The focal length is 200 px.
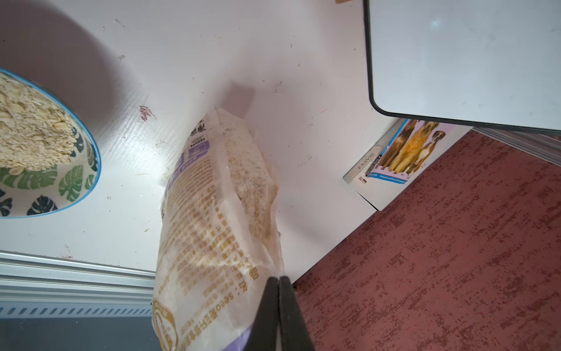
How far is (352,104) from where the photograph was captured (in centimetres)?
31.3

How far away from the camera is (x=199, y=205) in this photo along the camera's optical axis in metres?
0.129

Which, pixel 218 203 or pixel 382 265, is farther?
pixel 382 265

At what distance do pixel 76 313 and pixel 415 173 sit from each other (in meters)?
0.748

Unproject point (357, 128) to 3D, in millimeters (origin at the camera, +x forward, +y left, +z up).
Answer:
(347, -139, 75)

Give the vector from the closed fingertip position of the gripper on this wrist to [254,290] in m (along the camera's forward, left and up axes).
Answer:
(0.006, 0.013, -0.005)

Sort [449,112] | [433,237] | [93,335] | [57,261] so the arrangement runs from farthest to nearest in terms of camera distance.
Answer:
[433,237] → [93,335] → [57,261] → [449,112]

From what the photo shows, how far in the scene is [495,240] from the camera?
0.454 metres

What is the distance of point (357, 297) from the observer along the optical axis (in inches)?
22.36

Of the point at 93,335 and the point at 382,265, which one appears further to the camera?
the point at 382,265

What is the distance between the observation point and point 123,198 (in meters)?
0.253

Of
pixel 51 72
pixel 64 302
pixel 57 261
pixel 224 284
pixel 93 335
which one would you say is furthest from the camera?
pixel 93 335

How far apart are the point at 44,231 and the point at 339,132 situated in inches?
16.51

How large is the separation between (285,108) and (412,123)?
250 millimetres

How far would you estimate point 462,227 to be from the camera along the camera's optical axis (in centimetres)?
49.7

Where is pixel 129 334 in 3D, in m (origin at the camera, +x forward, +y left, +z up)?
(0.389, 0.295, -0.297)

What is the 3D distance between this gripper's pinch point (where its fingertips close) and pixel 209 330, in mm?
43

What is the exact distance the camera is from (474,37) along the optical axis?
6.17 inches

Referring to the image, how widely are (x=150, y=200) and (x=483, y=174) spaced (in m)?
0.755

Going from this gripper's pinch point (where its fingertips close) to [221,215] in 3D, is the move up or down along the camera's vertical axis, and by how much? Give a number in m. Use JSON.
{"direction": "up", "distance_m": 0.027}

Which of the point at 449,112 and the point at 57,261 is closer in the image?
the point at 449,112

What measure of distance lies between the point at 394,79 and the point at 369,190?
0.941 feet

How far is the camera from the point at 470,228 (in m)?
0.488

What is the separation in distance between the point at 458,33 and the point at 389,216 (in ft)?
1.766

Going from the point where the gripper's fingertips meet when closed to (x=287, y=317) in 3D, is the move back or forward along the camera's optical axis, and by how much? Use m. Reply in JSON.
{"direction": "back", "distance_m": 0.027}

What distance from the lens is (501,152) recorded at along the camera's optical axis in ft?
1.681

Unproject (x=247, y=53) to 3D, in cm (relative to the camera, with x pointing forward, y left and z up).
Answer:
(21.5, 3.4, 12.3)
